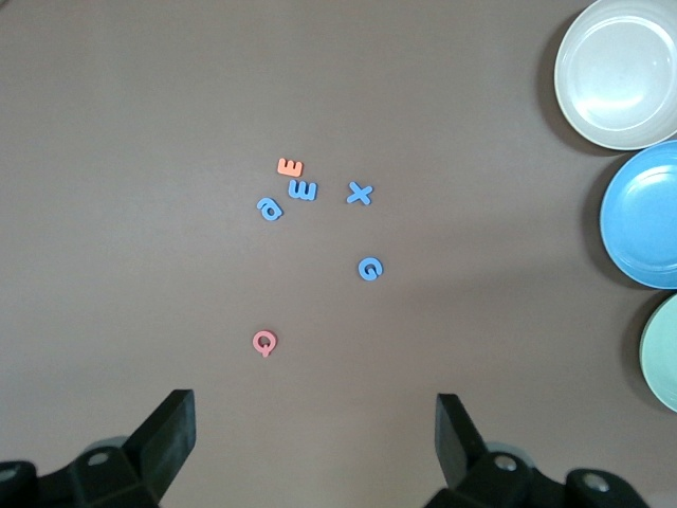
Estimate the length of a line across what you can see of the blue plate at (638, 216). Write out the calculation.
Physical size ≈ 16.9 cm
Edges: (638, 153), (638, 280)
Apparent size = 280 - 153 = 127 px
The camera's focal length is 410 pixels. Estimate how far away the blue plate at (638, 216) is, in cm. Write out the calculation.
Distance from the camera = focal length * physical size / apparent size = 410 * 16.9 / 127 = 54.6 cm
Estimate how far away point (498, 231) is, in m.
0.570
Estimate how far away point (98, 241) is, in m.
0.586
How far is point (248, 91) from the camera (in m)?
0.557
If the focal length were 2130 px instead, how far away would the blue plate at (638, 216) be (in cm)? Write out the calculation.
Distance from the camera = focal length * physical size / apparent size = 2130 * 16.9 / 127 = 283.4 cm
